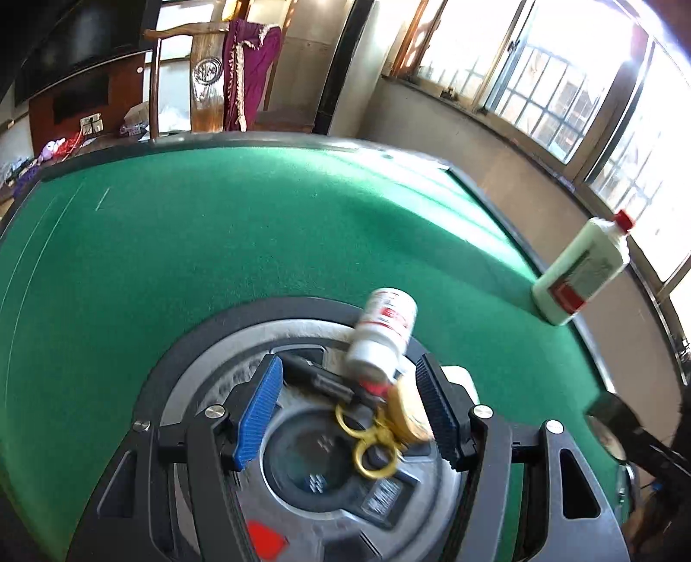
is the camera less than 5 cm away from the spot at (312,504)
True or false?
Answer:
False.
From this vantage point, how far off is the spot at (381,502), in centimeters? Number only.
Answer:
12.1
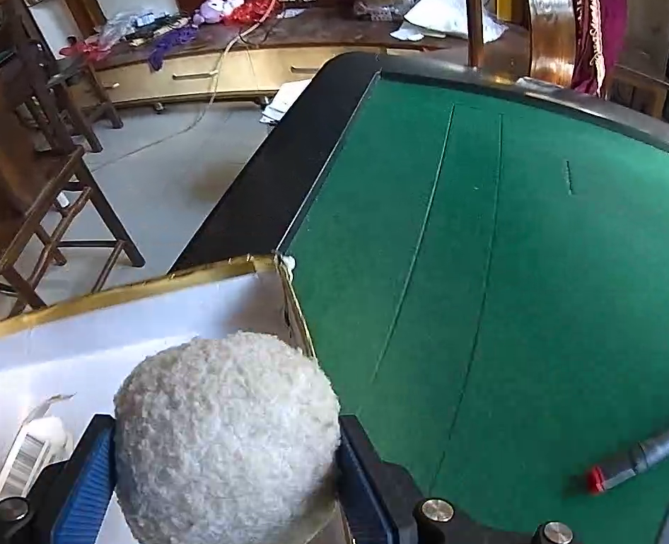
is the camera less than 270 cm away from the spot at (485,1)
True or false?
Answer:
True.
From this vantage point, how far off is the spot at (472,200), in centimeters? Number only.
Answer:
31.1
